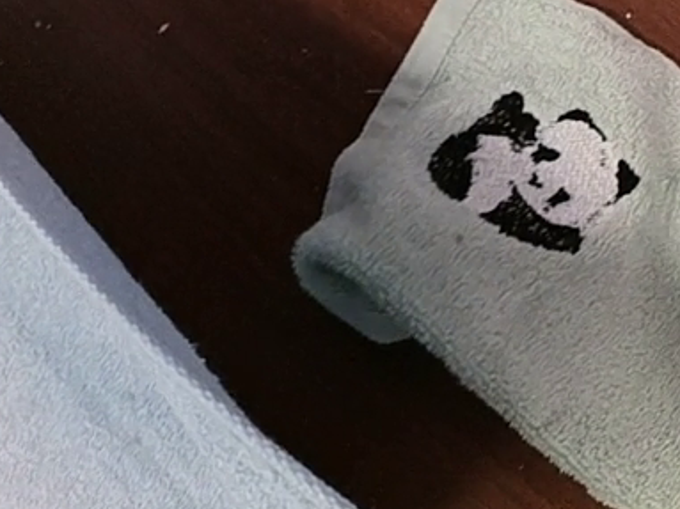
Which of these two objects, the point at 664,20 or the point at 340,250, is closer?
the point at 340,250

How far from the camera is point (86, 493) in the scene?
23.6cm

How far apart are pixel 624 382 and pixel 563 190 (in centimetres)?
6.0

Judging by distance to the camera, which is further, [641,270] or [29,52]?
[29,52]

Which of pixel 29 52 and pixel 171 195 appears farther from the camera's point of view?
pixel 29 52

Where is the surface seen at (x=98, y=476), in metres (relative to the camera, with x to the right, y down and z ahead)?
(-0.105, 0.095, 0.235)

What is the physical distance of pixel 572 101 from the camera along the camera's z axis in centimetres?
17.8

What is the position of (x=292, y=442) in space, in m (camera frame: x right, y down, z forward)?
(-0.018, 0.068, 0.211)

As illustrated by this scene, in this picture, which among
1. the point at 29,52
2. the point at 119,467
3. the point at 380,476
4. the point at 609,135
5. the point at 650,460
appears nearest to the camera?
the point at 650,460

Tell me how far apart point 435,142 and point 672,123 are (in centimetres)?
7.8

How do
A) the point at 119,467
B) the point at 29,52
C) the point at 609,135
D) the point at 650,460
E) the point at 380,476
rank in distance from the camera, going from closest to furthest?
the point at 650,460, the point at 609,135, the point at 380,476, the point at 119,467, the point at 29,52

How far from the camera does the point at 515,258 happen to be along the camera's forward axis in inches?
6.40

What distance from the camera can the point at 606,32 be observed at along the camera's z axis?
0.180m

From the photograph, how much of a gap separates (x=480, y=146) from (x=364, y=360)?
3.25 inches

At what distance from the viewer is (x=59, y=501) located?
24.1cm

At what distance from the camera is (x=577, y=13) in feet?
0.614

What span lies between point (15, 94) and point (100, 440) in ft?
0.592

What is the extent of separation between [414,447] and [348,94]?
12.9 centimetres

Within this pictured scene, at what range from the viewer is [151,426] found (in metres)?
0.223

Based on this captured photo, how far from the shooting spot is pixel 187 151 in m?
0.238

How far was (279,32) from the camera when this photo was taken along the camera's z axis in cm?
23.1

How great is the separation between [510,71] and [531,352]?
95 millimetres

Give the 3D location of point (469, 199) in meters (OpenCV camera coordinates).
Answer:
(0.037, -0.016, 0.171)
